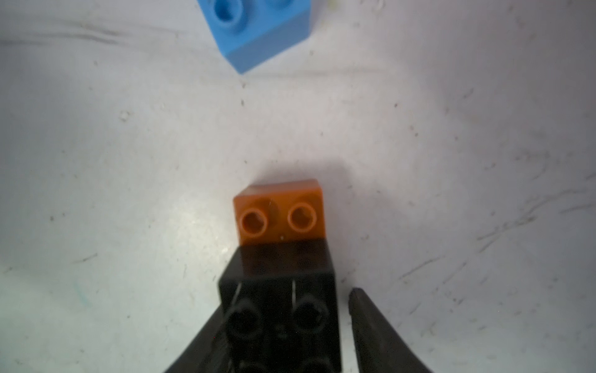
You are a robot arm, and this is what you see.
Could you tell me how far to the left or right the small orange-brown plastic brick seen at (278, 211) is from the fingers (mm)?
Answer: left 6
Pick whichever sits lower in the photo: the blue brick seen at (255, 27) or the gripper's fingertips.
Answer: the gripper's fingertips
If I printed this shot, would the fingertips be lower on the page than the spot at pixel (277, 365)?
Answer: no
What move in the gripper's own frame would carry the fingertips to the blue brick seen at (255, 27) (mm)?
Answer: left 13, then up 99, then forward 15
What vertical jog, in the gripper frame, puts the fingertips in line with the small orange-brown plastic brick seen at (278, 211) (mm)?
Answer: up 48
